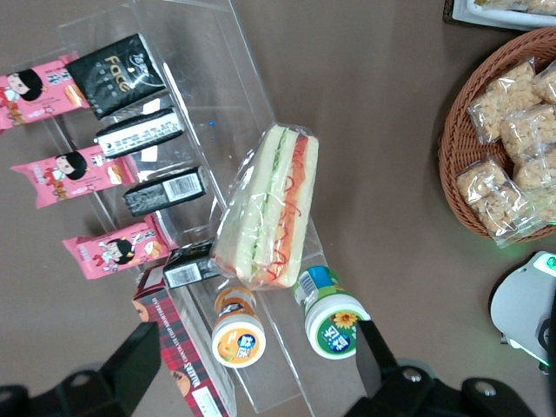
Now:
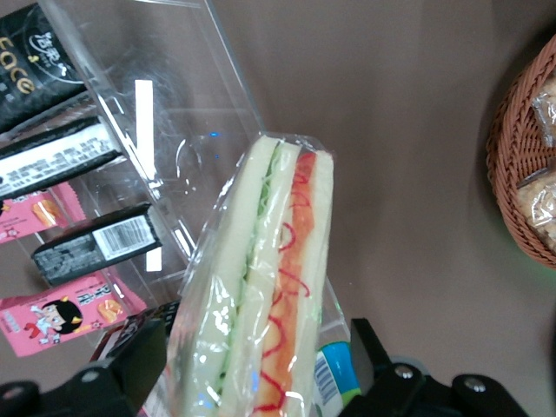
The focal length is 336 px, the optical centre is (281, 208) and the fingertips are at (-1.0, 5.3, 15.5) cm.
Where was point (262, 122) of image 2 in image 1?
[274, 115]
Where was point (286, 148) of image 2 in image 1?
[289, 133]
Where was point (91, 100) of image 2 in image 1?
[160, 96]
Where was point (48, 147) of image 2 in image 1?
[140, 126]
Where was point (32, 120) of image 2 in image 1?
[123, 108]
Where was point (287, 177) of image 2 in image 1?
[290, 150]
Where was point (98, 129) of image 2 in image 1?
[172, 116]
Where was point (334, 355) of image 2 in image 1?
[315, 272]
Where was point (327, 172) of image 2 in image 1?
[314, 149]
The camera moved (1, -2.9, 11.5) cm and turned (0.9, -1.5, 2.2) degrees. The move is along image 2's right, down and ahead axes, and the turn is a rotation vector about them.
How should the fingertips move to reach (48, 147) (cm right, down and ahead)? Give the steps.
In image 1: (140, 126)
Lens distortion: small
With the camera's turn undone = (140, 126) rotated by (-0.9, 1.5, -2.2) degrees = (148, 138)
Disparity in x = 148 − 48 = 100 px
Pixels from centre = 148 − 281 = -133 px
Depth = (focal length × move right − pixels from centre × move ahead) ÷ disparity = (336 × 1 − (-133) × 11.5) ÷ 100 = (336 − (-1529.5)) ÷ 100 = 1865.5 ÷ 100 = 18.7 cm
Right of the camera ≈ -13.2 cm
Down from the camera ≈ -3.5 cm
Offset = (right, down, depth) − fingertips = (-13.2, -3.5, 18.7) − (-1.0, 5.3, 15.5) = (-12.2, -8.8, 3.2) cm
If I closed now, would that point be between the fingertips? no
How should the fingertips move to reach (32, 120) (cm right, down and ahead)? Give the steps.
In image 1: (123, 108)
Lens distortion: small
With the camera's turn undone = (123, 108) rotated by (-0.9, 1.5, -2.2) degrees = (131, 121)
Disparity in x = 131 − 32 = 99 px
Pixels from centre = 131 − 281 = -150 px
Depth = (focal length × move right − pixels from centre × move ahead) ÷ disparity = (336 × 1 − (-150) × 11.5) ÷ 99 = (336 − (-1725)) ÷ 99 = 2061 ÷ 99 = 20.8 cm
Right of the camera ≈ -15.6 cm
Down from the camera ≈ -5.6 cm
Offset = (right, down, depth) − fingertips = (-15.6, -5.6, 20.8) − (-1.0, 5.3, 15.5) = (-14.6, -10.9, 5.3) cm
If I closed now, would that point be between the fingertips? no
